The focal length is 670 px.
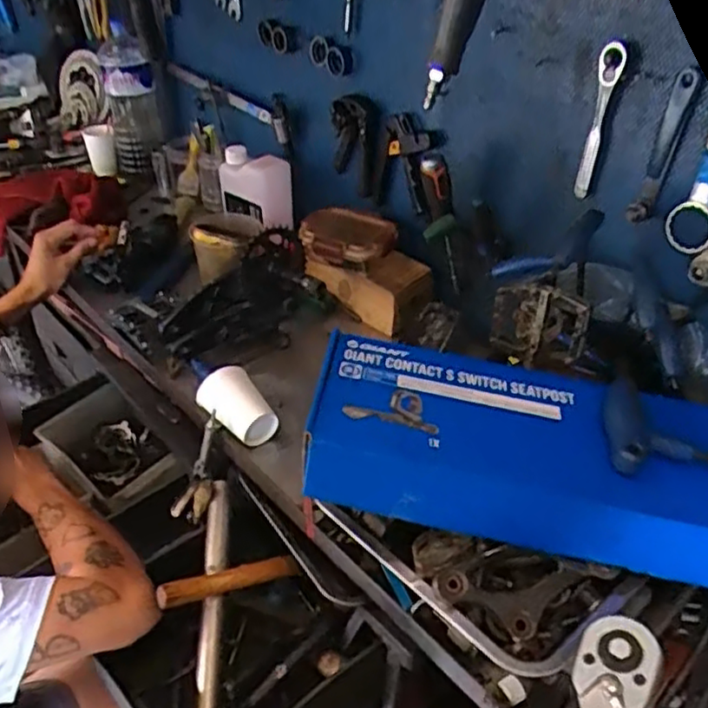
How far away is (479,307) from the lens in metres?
0.955

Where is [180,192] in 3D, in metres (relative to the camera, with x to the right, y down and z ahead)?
(-0.330, -0.309, 1.285)

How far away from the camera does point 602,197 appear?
783mm

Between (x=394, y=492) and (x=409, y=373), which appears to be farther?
(x=409, y=373)

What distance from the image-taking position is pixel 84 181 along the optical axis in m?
1.176

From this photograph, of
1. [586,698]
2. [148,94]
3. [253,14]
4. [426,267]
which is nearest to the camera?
[586,698]

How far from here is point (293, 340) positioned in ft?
3.347

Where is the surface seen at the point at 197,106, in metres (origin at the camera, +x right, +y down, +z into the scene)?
(-0.270, -0.427, 1.161)

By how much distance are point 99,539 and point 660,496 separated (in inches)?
24.75

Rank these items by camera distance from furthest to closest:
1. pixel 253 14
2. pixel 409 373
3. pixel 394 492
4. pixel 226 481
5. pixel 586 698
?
1. pixel 253 14
2. pixel 226 481
3. pixel 409 373
4. pixel 394 492
5. pixel 586 698

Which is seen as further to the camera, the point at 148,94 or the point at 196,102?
the point at 148,94

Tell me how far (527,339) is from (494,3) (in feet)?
1.263

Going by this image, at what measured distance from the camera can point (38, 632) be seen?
70.7 cm

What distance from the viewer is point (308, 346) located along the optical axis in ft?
3.355

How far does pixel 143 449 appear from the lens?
3.658 feet

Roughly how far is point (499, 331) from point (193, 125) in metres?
0.749

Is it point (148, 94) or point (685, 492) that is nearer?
point (685, 492)

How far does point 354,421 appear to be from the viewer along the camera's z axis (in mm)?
581

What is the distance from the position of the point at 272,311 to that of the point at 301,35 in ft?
1.428

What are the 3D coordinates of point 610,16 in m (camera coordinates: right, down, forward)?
(0.266, -0.350, 0.698)

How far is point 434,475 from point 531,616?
140 millimetres

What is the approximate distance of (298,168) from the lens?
1107mm

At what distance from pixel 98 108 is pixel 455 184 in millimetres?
812
